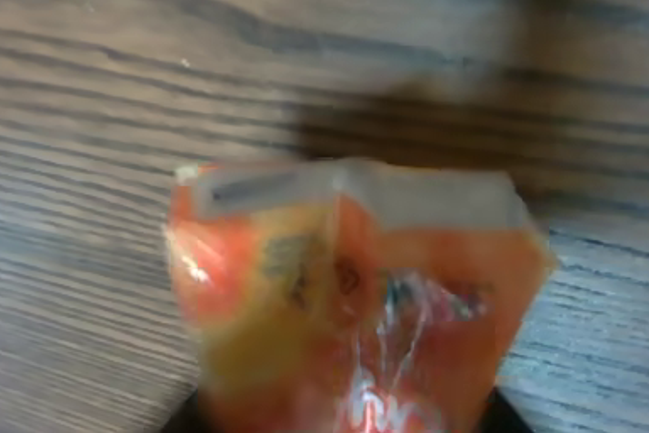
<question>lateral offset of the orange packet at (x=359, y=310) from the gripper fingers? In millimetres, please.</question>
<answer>right by 4</answer>
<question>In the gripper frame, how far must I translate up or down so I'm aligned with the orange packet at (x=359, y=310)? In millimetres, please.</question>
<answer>up by 26</answer>
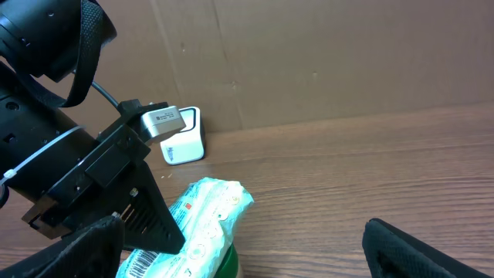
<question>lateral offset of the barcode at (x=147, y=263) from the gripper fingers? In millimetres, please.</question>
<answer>left by 72</answer>
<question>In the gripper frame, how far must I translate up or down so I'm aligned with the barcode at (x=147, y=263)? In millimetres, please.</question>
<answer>down by 90</answer>
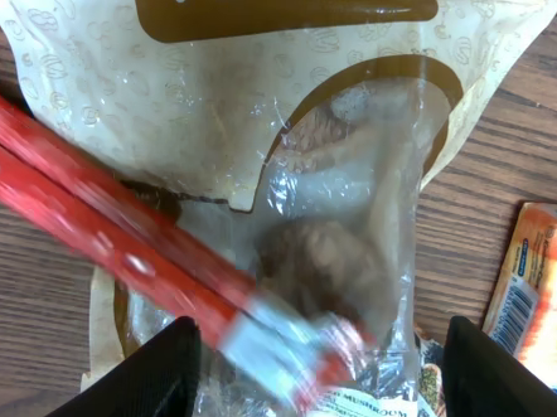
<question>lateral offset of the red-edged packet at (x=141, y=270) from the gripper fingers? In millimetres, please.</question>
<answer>left by 48</answer>
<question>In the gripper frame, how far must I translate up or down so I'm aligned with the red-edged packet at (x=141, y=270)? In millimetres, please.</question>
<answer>up by 3</answer>
